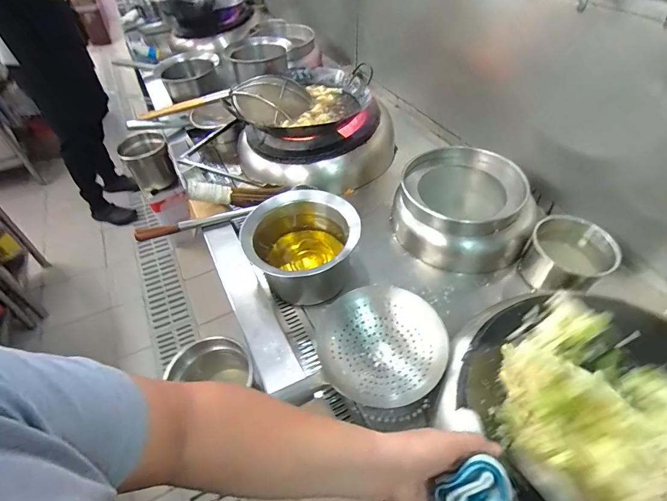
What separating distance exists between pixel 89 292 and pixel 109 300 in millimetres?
98

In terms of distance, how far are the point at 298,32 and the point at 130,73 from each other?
797 millimetres

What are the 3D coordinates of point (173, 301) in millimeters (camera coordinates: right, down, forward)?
(-775, 249, 1749)

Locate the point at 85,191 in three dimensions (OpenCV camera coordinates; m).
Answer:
(-1.440, -0.341, 2.106)

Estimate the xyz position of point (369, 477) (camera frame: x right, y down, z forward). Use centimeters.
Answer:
(3.8, 23.7, 37.7)

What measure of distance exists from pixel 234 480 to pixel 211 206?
2.646 feet

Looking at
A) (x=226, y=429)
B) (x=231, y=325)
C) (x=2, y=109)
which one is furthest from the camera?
(x=2, y=109)

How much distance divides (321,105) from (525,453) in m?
1.085

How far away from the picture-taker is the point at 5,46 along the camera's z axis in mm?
1563

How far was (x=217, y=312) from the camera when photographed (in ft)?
5.447

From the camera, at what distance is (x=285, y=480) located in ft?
1.178

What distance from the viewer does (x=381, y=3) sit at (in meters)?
1.453

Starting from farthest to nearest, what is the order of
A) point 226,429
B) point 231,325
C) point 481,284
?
1. point 231,325
2. point 481,284
3. point 226,429

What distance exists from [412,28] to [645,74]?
0.858m

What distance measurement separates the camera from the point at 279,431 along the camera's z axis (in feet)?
1.225

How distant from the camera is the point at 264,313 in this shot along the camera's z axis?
0.797 m

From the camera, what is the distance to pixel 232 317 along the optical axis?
1639mm

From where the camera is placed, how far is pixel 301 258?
904mm

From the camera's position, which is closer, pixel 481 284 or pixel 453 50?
pixel 481 284

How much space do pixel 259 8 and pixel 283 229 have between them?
1.796 metres

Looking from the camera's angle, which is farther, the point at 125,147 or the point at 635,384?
the point at 125,147

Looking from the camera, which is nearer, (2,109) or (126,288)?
(126,288)

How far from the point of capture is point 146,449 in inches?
13.00
